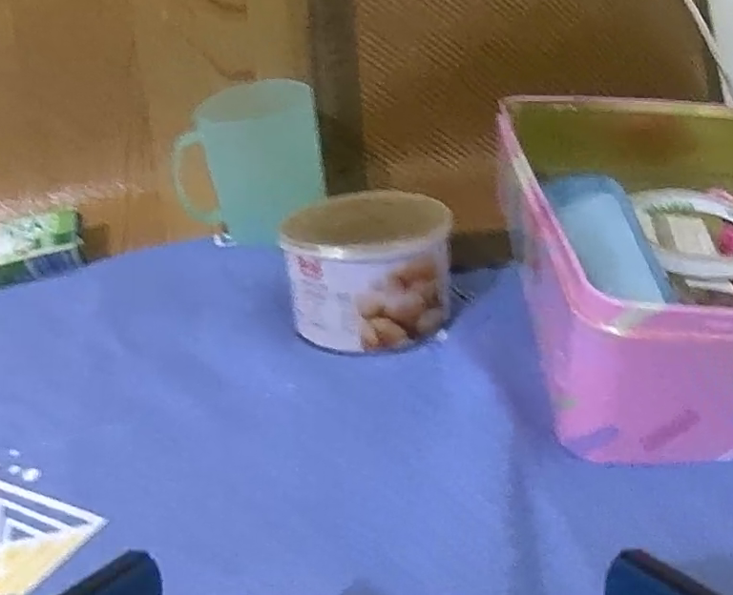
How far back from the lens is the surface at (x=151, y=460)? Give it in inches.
10.7 inches
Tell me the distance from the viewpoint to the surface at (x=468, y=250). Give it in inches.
16.5 inches
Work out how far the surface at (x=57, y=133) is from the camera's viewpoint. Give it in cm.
50.2 centimetres
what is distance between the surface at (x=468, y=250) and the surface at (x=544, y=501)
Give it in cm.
20.9 centimetres
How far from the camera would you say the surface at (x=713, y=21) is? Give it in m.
0.598 metres
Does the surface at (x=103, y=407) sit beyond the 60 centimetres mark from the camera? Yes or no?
no
